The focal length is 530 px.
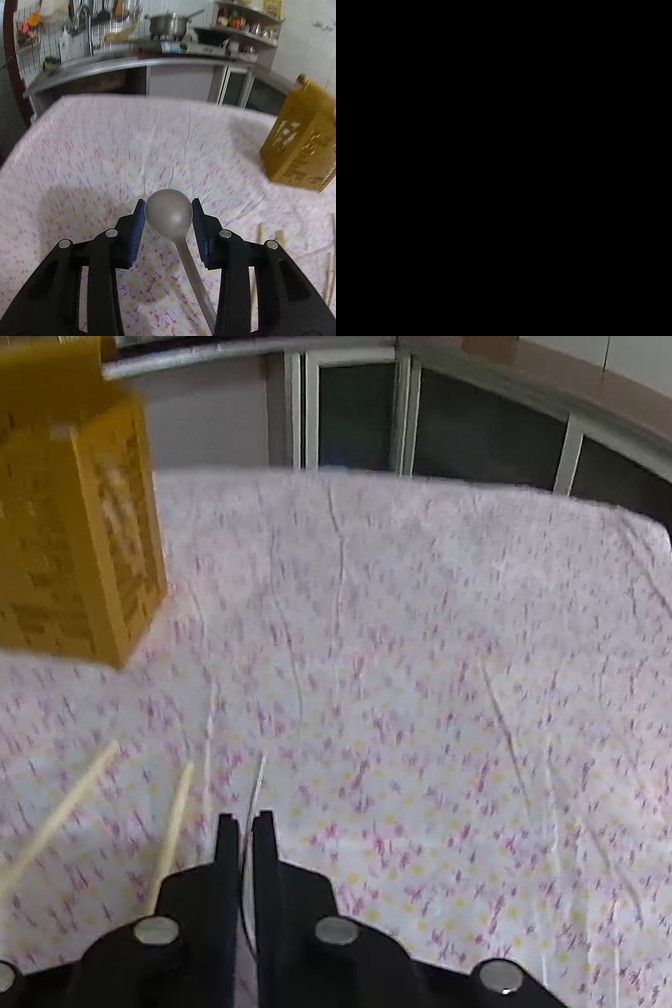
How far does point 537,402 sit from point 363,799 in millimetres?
1018

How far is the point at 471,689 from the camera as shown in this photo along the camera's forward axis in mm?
273

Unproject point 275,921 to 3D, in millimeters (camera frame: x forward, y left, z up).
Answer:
(83, 9, -43)

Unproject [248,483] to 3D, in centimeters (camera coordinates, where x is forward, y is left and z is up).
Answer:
(43.0, 7.1, 16.1)

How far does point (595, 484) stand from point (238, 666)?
0.950m

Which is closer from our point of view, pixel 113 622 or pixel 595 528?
pixel 113 622

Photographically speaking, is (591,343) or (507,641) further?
(591,343)

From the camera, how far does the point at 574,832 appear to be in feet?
0.707

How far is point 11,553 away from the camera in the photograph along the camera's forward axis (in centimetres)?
22.4

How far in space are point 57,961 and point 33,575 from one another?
0.601ft

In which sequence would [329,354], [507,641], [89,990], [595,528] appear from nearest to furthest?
[89,990] < [507,641] < [595,528] < [329,354]

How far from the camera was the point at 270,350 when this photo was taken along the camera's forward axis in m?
1.001

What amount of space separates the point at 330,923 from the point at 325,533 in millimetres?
328

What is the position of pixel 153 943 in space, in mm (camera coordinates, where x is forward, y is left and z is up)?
(69, 26, -41)

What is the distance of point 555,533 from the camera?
0.408m

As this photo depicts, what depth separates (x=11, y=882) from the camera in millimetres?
176

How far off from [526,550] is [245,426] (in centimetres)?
97.9

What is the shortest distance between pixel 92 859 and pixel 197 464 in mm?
1133

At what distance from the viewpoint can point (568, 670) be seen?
289 mm

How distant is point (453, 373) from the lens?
1.075 metres

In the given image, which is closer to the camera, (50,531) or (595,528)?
(50,531)

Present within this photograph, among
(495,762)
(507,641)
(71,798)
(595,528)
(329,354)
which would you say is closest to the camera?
(71,798)

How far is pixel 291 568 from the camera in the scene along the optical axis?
1.122 feet
